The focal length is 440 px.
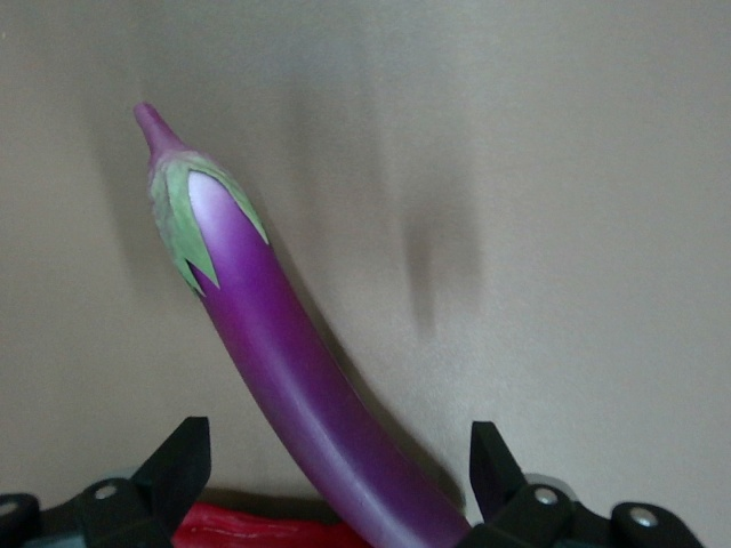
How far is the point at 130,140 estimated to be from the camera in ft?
0.618

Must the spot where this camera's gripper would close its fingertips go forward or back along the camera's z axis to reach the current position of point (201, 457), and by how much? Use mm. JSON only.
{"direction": "back", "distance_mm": 21}

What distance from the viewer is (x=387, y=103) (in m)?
0.181

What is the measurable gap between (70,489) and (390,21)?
0.901ft

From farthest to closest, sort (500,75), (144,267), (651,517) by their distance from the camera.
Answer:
(144,267) > (500,75) > (651,517)

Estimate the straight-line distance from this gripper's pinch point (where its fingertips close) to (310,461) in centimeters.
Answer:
1.5

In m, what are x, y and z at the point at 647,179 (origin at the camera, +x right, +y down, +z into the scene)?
(0.117, -0.042, 0.184)

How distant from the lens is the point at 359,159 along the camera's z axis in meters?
0.187

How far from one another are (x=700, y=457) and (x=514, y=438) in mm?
91

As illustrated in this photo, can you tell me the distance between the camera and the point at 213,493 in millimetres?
228

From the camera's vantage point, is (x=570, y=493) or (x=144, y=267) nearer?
(x=570, y=493)

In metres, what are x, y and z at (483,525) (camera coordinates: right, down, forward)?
(0.023, 0.049, 0.087)

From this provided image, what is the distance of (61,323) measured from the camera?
0.209 m

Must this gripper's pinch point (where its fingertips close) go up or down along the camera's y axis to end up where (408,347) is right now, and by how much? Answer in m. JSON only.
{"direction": "up", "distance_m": 0.030}

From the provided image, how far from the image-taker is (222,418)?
217 millimetres

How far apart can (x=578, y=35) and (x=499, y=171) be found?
0.194 feet

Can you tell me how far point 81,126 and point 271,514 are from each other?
0.675 ft

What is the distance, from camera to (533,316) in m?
0.200

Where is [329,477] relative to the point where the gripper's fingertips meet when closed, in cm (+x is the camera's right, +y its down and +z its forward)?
(-0.5, 1.4, 0.5)

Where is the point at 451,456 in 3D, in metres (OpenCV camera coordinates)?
(0.041, 0.088, 0.218)

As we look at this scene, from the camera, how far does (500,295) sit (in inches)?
7.79

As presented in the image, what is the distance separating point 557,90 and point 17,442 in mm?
305

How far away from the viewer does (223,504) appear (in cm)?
22.9

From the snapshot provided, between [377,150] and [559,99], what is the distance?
76mm

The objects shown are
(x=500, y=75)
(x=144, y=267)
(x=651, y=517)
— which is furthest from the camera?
(x=144, y=267)

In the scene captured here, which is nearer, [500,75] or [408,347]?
[500,75]
